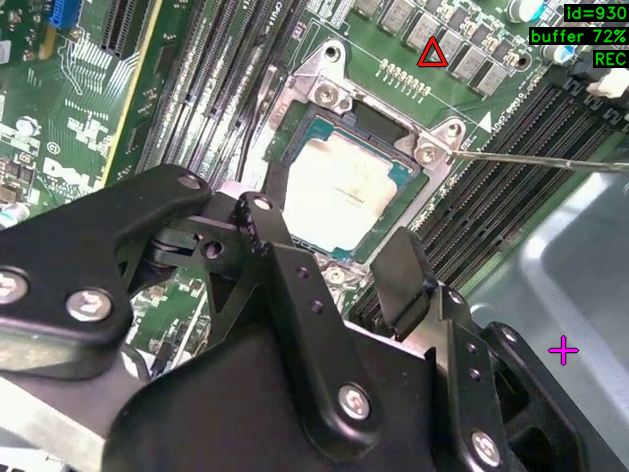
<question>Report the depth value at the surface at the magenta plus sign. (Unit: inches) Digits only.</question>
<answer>5.7</answer>
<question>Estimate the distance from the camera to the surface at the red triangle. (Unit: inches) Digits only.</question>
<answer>5.4</answer>
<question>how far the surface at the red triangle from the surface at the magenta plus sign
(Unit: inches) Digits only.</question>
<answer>4.7</answer>
